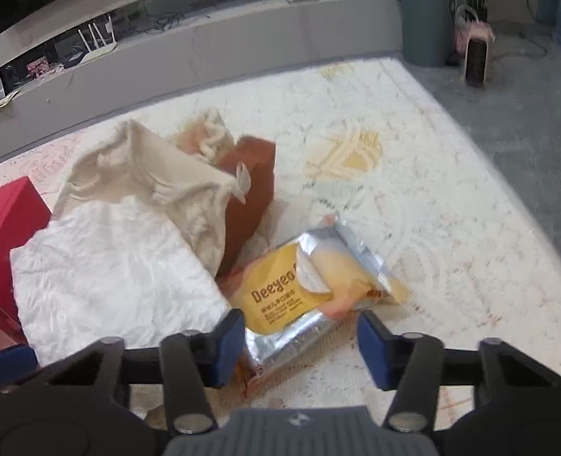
How far away from the viewer does the cream bag at (x=151, y=174) sit? Answer in millimetres. 219mm
Depth of the white pack at (x=111, y=262) from the viewer? Answer in millimetres. 201mm
Please report the distance between the lens and the point at (x=410, y=411). Answer in millimetres. 58mm
closest to cam between the point at (x=276, y=67) and the point at (x=265, y=380)? the point at (x=265, y=380)
At what distance from the camera does the point at (x=329, y=337) appear? Answer in millimetres. 230mm
What's the depth to the point at (x=419, y=114)? Answer in millimetres. 395mm
The point at (x=243, y=155) further away than the point at (x=225, y=402)? yes
Distance of the point at (x=329, y=337) relative to the cream bag at (x=151, y=174)? Answer in millimetres. 154mm
